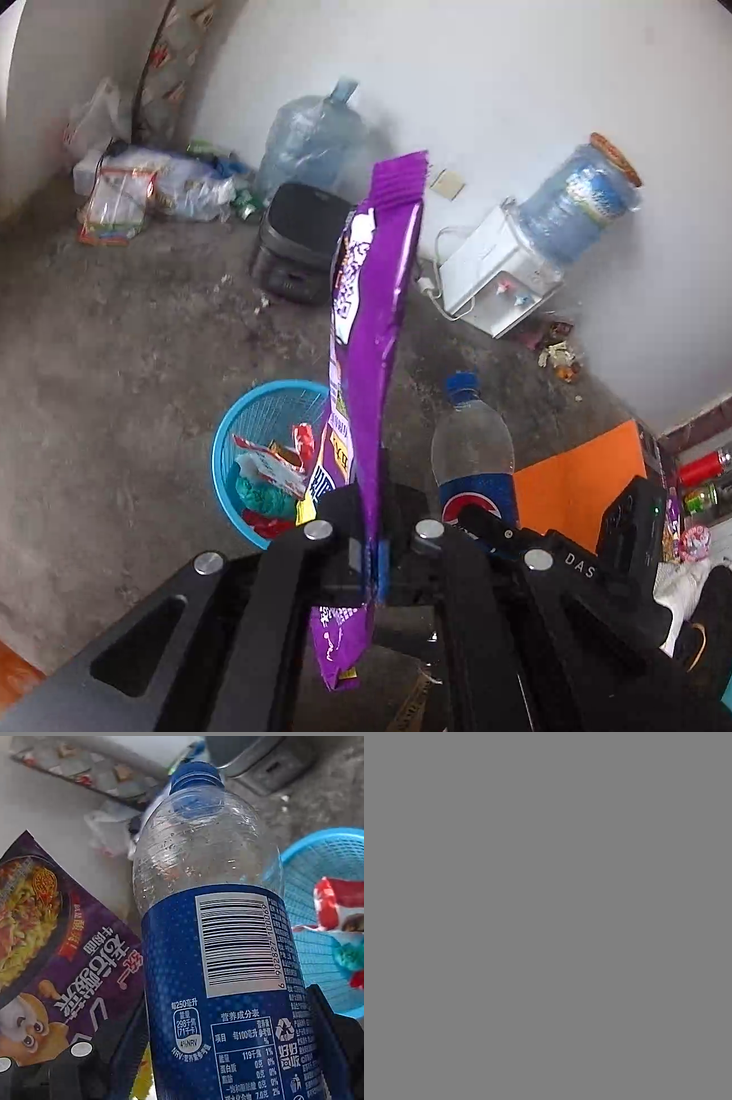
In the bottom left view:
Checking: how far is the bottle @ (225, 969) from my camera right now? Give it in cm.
Approximately 8.6 centimetres.
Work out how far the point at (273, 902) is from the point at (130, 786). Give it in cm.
Approximately 134.9 centimetres.
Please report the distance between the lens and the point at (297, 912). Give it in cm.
Approximately 50.4 centimetres.
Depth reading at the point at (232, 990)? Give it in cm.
Approximately 8.3 centimetres.
